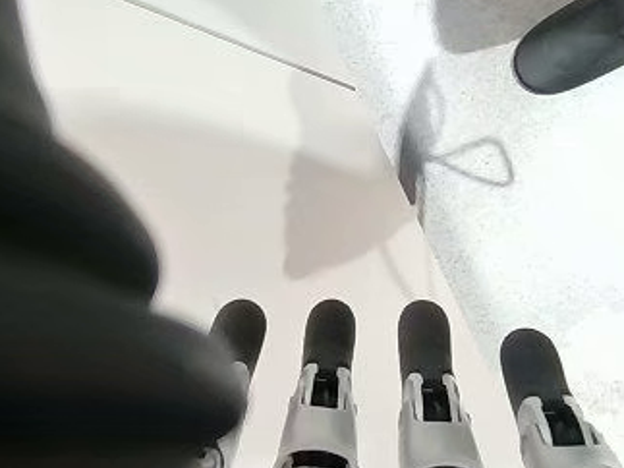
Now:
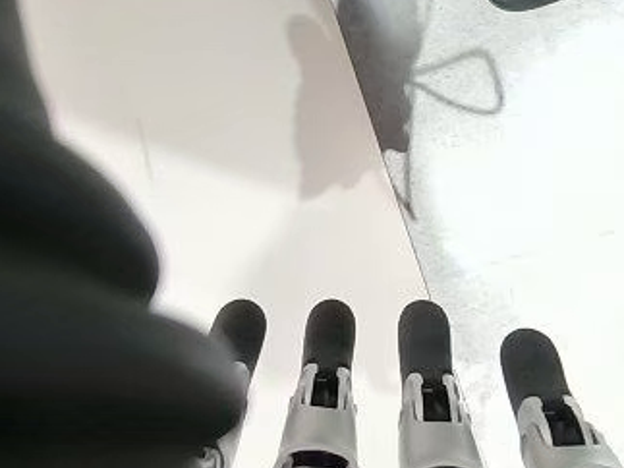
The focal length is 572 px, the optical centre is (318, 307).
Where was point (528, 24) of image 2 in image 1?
[563, 104]
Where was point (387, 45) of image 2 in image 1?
[415, 133]
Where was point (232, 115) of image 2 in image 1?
[287, 243]
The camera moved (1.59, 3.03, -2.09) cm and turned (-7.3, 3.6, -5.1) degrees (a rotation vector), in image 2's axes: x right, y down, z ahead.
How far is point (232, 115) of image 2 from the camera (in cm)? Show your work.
Match in image 1: (287, 243)
Lens distortion: small
With the camera's turn undone = (287, 243) rotated by (7.3, -3.6, 5.1) degrees = (259, 163)
Parallax in y = 163 − 115 = 48 px
Pixels from centre = 163 − 307 = -144 px
Depth = (focal length × move down − pixels from centre × move ahead) / parallax = (572 × 3.03 − (-144) × (-2.09)) / 48 = (1733.16 − 300.96) / 48 = 1432.2 / 48 = 29.8 cm
